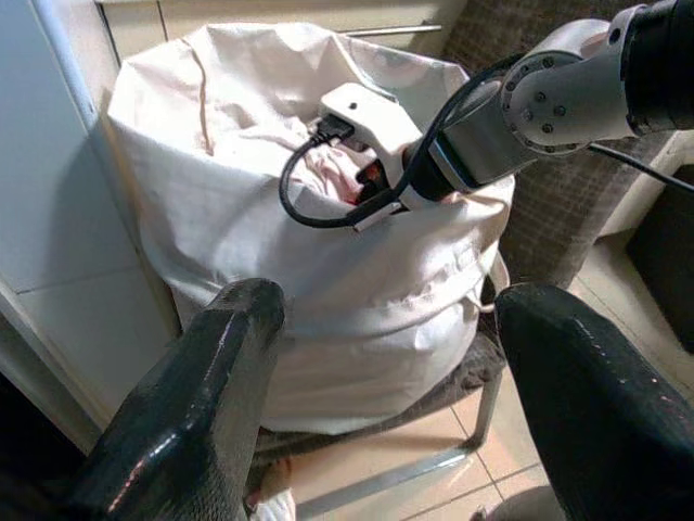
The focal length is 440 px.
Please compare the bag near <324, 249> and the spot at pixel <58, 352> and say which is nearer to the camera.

the bag near <324, 249>

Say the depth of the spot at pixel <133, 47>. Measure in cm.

49.3 centimeters

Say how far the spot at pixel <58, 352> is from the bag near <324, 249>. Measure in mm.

367 millimeters

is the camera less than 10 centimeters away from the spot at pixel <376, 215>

no

